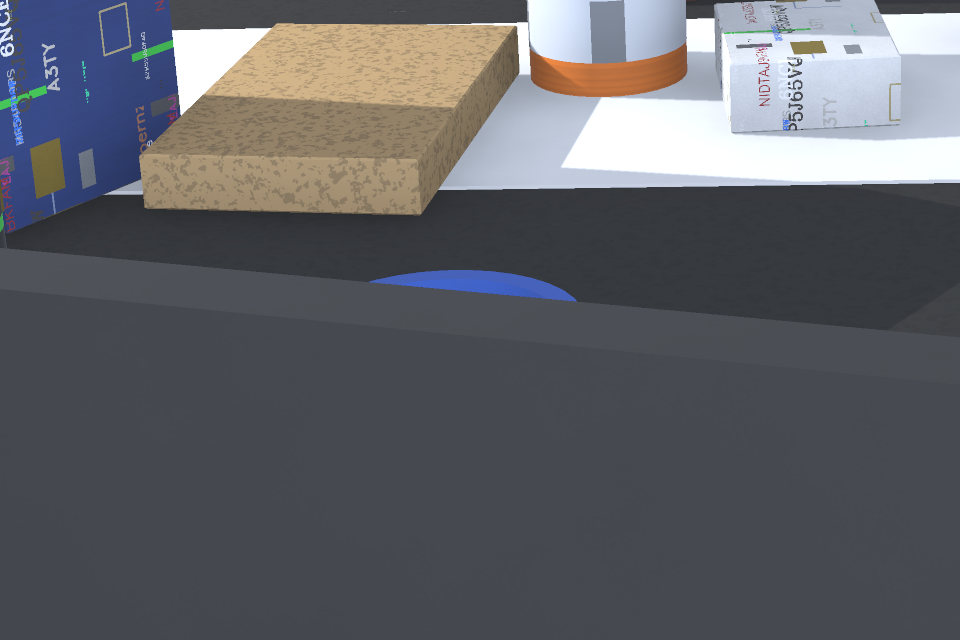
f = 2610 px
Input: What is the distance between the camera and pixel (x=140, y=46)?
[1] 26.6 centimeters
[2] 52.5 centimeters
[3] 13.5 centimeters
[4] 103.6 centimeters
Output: [4] 103.6 centimeters
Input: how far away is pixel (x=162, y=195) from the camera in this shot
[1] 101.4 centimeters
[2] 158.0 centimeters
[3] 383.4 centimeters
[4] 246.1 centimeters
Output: [1] 101.4 centimeters
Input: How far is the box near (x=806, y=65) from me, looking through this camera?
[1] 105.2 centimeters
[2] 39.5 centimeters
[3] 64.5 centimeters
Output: [1] 105.2 centimeters
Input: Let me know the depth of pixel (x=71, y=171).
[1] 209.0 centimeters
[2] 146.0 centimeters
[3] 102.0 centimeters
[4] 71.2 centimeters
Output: [3] 102.0 centimeters
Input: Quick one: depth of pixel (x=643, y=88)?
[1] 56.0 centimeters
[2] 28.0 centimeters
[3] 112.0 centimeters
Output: [3] 112.0 centimeters
